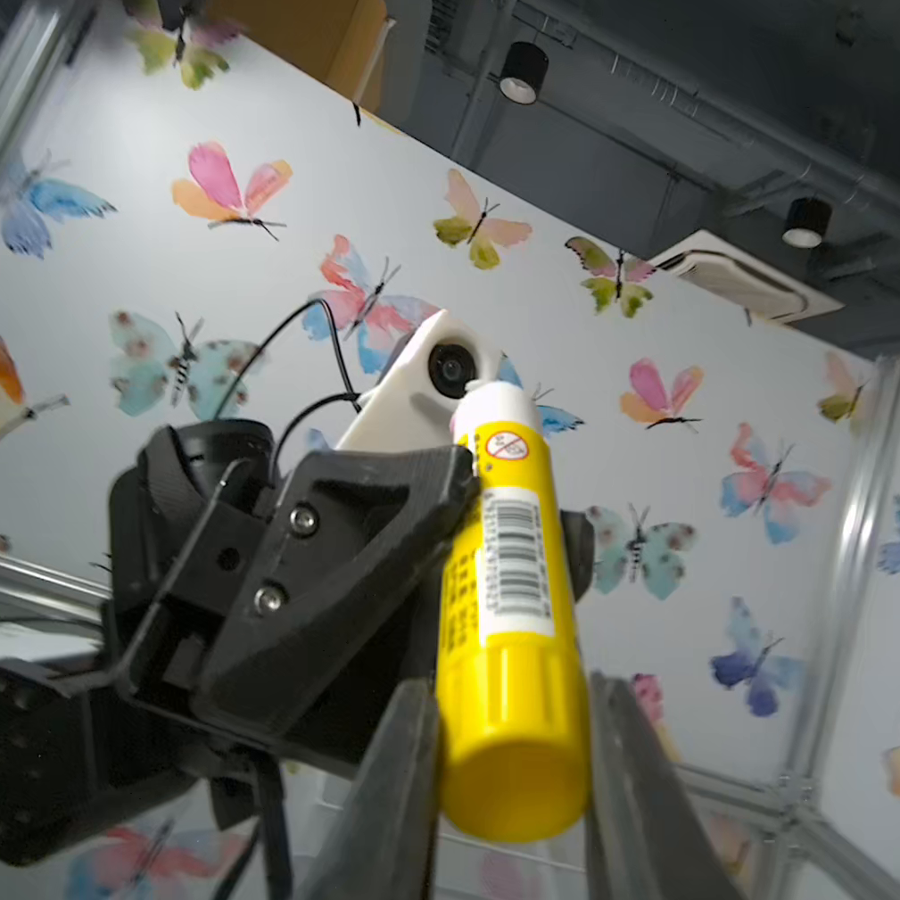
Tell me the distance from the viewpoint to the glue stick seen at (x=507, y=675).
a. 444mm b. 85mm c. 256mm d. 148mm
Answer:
b.
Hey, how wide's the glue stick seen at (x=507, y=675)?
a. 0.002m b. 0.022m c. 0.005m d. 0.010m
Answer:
b.
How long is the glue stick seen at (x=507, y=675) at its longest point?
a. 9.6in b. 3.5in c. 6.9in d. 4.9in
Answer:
b.
